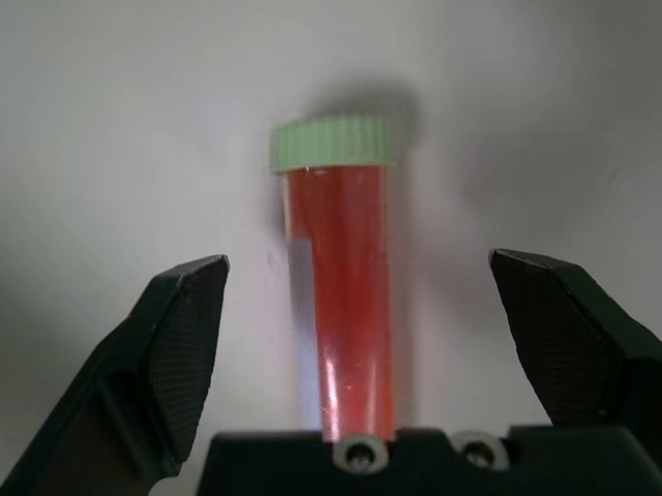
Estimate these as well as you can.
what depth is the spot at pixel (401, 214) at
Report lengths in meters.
0.120 meters
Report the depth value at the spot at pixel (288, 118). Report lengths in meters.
0.121 meters
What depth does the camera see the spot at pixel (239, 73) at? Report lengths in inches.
4.8 inches
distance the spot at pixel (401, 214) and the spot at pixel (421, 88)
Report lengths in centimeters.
3.6 centimeters
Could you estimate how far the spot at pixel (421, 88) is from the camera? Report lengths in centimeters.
11.6 centimeters
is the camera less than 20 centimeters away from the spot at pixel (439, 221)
yes
